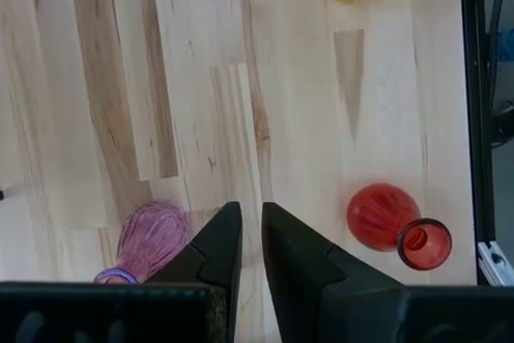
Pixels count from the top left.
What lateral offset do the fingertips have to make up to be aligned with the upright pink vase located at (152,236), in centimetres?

8.9 left

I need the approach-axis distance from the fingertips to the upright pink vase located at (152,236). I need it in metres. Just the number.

0.221

